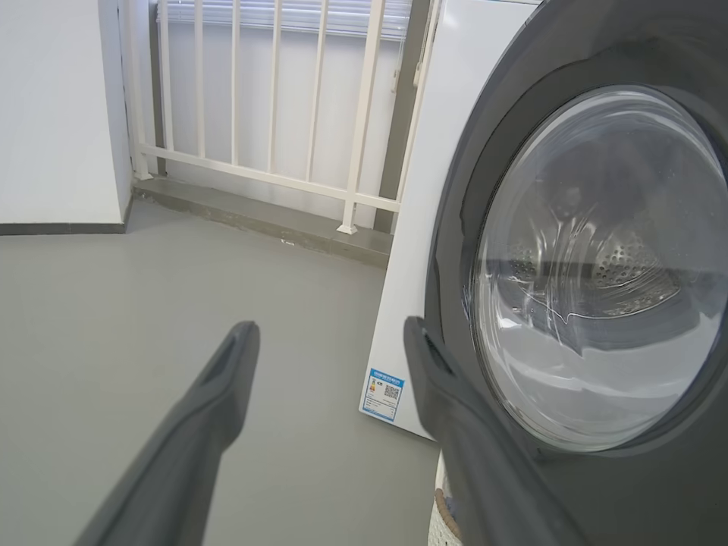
the blue label vs the white railing farther ... The white railing.
the blue label physical width ... 6.5 centimeters.
